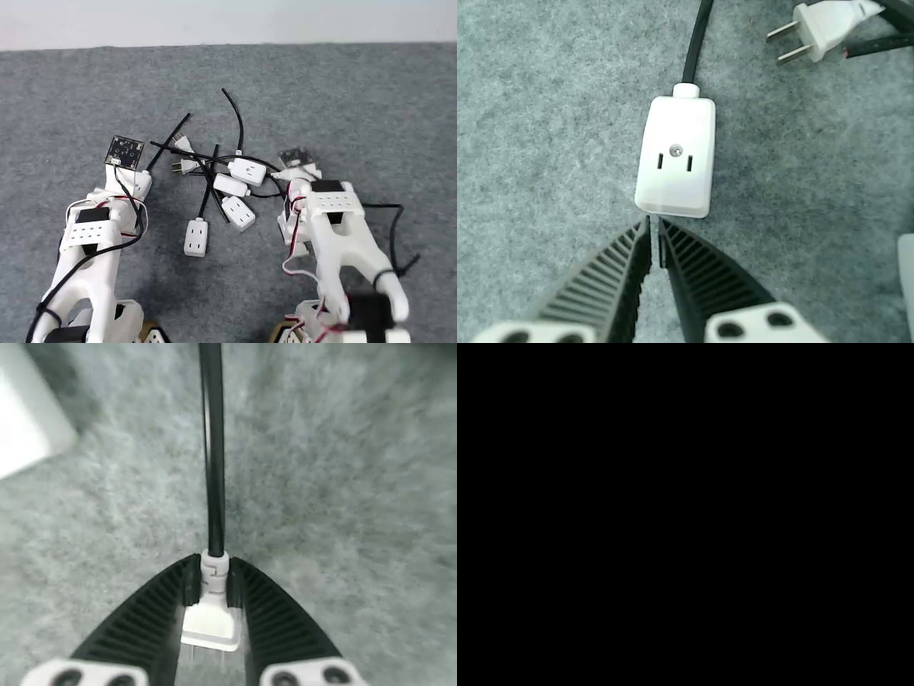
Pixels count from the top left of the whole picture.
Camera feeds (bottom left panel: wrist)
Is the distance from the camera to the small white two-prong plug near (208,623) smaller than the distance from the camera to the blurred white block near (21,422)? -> no
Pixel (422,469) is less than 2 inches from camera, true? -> no
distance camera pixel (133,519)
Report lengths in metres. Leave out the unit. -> 0.124
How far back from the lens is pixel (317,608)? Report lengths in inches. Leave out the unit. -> 5.6
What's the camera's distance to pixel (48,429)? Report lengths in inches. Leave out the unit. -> 3.7
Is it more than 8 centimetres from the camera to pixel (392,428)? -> yes
